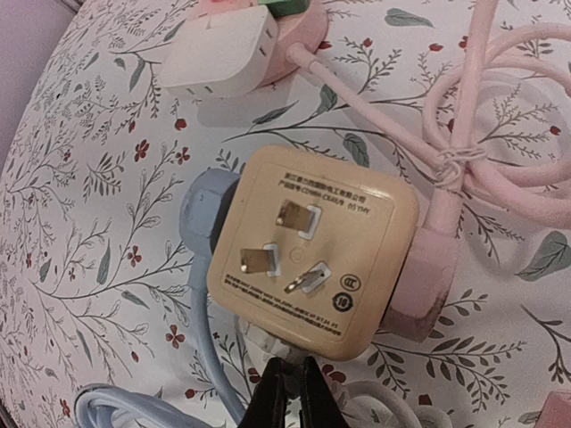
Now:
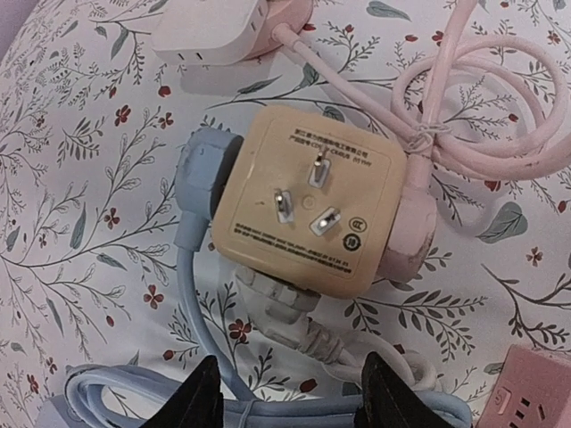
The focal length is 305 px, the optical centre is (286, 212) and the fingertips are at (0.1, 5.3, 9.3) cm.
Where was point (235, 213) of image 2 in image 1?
[225, 263]
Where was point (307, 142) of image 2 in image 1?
[297, 187]
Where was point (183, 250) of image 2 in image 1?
[196, 292]
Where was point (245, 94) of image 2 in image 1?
[261, 125]
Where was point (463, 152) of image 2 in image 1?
[492, 184]
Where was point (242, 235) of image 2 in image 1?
[231, 287]
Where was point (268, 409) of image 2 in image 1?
out of view
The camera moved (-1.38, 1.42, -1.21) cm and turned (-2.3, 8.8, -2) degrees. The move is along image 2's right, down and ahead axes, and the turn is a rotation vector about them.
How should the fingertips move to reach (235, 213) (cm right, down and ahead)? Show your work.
Same point in image 1: (225, 263)
Lens distortion: small
Corrected for the turn = (225, 263) rotated by (2.3, -8.8, 2) degrees = (173, 249)
Parallax in x = 173 - 235 = -62 px
Pixels from centre = 173 - 286 = -113 px
Depth = (focal length · move right - pixels from centre · move ahead) / parallax = (305 · (-1.38) - (-113) · (-1.21)) / (-62) = (-420.9 - 136.73) / (-62) = -557.63 / (-62) = 9.0 cm
Right of the camera = (x - centre x) · depth / focal length = (235 - 286) · 9.0 / 305 = -1.5 cm
Down from the camera = (y - centre y) · depth / focal length = (213 - 212) · 9.0 / 305 = 0.0 cm
Offset = (right, down, depth) - fingertips = (-1.5, 0.0, 9.0) - (0.1, 5.3, 9.3) = (-1.6, -5.3, -0.3) cm
If I closed now, would that point be between the fingertips? no
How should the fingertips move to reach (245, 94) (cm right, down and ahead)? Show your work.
Same point in image 1: (261, 125)
Lens distortion: small
Corrected for the turn = (261, 125) rotated by (2.3, -8.8, 2) degrees = (216, 108)
Parallax in x = 216 - 245 = -29 px
Pixels from centre = 216 - 286 = -70 px
Depth = (focal length · move right - pixels from centre · move ahead) / parallax = (305 · (-1.38) - (-70) · (-1.21)) / (-29) = (-420.9 - 84.7) / (-29) = -505.6 / (-29) = 17.4 cm
Right of the camera ≈ -2.5 cm
Down from the camera ≈ -7.1 cm
Offset = (right, down, depth) - fingertips = (-2.5, -7.1, 17.4) - (0.1, 5.3, 9.3) = (-2.6, -12.4, 8.1) cm
If I closed now, would that point be between the fingertips? no
